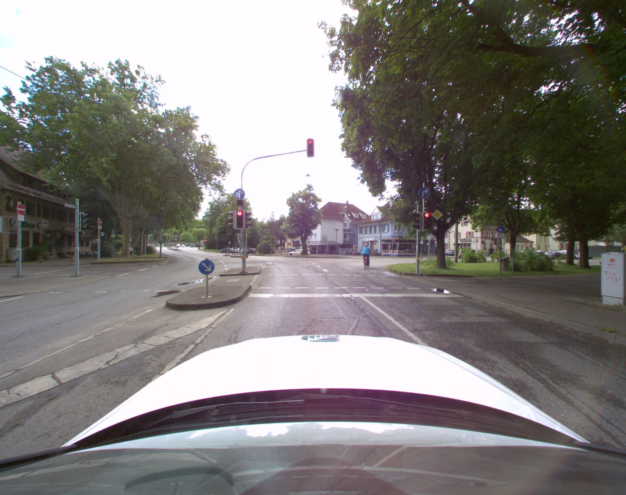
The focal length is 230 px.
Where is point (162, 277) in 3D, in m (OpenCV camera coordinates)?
(-8.18, 1.62, 12.34)

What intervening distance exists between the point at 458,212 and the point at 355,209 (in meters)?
54.8

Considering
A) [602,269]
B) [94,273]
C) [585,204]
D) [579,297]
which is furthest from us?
[585,204]

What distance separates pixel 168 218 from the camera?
4920cm

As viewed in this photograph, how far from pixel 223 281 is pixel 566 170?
15.6 m

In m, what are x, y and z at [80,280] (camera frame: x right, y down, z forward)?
(-11.31, 1.61, 11.20)

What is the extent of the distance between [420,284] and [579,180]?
8.13 m

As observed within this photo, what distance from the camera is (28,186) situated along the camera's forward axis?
24.4 m

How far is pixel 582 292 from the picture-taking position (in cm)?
825

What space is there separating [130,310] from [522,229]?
3405 centimetres

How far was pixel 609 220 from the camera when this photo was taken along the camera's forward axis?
56.0ft

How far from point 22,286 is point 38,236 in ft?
76.2

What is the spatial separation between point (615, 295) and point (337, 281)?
794cm

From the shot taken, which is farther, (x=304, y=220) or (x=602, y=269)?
(x=304, y=220)

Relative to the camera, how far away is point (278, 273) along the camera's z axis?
42.7ft

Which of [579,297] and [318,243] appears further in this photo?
[318,243]

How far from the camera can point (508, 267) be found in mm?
13773

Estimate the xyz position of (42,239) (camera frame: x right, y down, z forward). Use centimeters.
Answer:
(-2969, -67, 2528)

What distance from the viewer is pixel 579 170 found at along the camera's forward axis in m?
10.0

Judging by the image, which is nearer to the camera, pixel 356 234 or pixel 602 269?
pixel 602 269

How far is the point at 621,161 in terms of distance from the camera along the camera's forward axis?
6738mm

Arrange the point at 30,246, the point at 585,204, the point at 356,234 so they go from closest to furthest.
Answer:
the point at 585,204 < the point at 30,246 < the point at 356,234

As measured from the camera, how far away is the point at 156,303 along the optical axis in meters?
6.53
